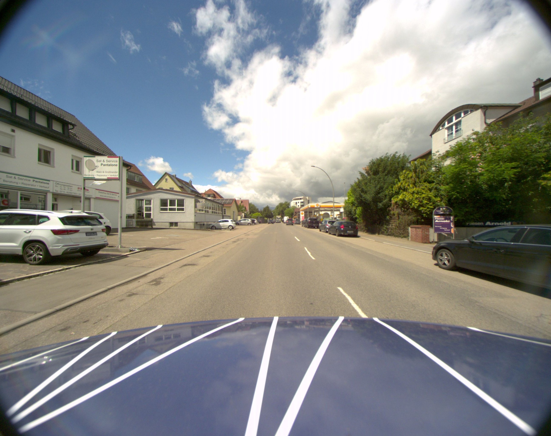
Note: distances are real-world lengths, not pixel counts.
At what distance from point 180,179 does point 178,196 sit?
1180 inches

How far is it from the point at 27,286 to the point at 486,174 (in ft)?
60.7

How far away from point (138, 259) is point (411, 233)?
611 inches

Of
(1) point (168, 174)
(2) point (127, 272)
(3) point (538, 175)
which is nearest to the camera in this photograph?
(2) point (127, 272)

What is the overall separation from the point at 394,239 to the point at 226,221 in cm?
2251

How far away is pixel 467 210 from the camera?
11504 millimetres

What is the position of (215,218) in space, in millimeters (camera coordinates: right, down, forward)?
(-10785, -287, 33877)

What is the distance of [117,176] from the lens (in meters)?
8.31

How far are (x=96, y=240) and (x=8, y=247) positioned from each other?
188 cm

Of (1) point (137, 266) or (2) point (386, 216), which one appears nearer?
(1) point (137, 266)

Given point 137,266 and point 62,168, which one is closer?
point 137,266

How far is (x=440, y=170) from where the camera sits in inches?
541

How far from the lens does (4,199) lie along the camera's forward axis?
52.1ft

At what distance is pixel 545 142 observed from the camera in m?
10.1

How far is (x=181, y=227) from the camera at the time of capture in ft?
83.4

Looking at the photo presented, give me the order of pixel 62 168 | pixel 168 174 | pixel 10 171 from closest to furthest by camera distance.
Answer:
pixel 10 171, pixel 62 168, pixel 168 174

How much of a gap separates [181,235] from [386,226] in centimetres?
1734

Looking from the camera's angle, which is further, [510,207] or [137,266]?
[510,207]

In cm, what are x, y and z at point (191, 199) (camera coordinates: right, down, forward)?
(-1121, -275, 2541)

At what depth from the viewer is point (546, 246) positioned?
3905mm

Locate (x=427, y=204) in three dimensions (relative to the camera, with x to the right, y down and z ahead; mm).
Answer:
(9711, -1011, 12446)

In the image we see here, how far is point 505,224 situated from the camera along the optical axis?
39.1 ft

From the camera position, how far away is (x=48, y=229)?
18.9ft
